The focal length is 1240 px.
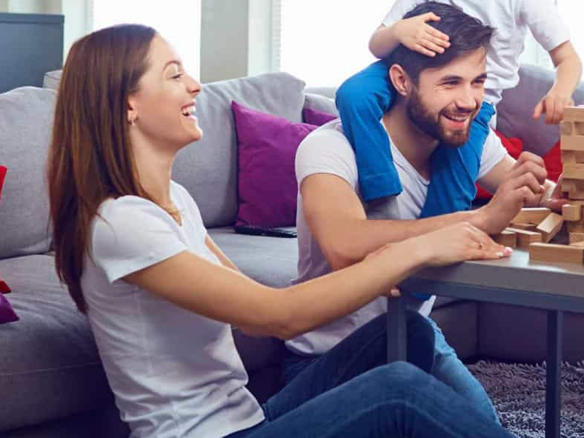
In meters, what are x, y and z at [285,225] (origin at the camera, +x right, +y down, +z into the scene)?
(-0.02, 0.02, 3.71)

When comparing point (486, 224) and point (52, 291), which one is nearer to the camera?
point (486, 224)

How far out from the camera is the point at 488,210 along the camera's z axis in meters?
2.14

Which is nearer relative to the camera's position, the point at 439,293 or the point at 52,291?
the point at 439,293

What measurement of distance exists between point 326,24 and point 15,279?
11.3 feet

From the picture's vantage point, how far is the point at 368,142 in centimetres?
223

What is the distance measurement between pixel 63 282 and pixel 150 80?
377 millimetres

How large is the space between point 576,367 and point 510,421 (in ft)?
1.76

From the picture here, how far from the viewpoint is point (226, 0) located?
245 inches

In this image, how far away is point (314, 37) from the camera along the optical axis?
20.0 ft

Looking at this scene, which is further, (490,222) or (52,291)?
(52,291)

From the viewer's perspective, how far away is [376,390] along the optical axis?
1943mm

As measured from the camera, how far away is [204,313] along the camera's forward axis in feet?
6.50

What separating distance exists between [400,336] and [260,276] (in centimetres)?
84

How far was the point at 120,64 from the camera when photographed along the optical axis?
2.05 metres

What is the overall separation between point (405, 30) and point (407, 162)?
0.88 ft

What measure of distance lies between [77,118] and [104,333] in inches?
14.0

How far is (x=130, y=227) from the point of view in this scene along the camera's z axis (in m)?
1.99

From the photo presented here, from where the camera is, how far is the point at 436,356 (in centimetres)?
236

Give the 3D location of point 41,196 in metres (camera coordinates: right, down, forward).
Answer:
(-0.62, -0.06, 3.20)

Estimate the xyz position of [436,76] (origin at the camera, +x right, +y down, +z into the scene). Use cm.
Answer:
(26, -25, 219)
